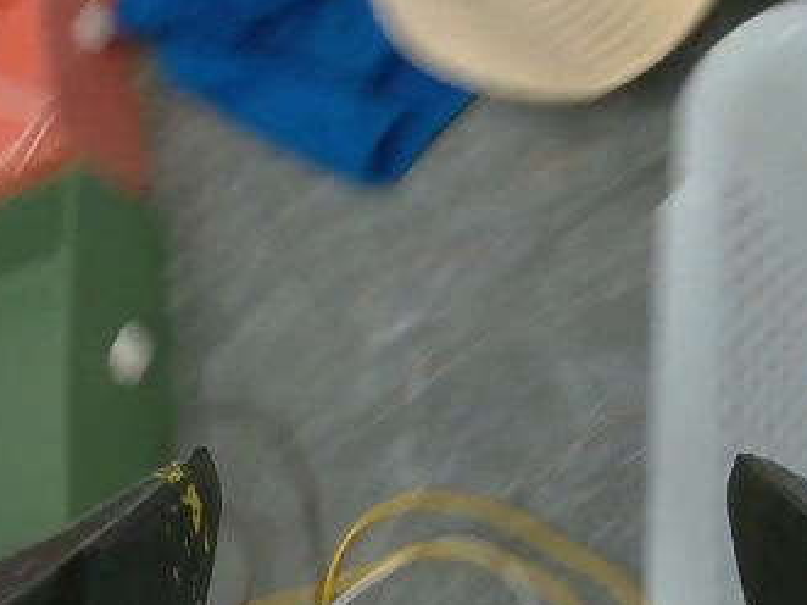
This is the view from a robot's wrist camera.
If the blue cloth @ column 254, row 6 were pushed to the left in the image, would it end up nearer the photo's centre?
no
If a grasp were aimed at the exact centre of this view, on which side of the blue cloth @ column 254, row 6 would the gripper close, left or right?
right
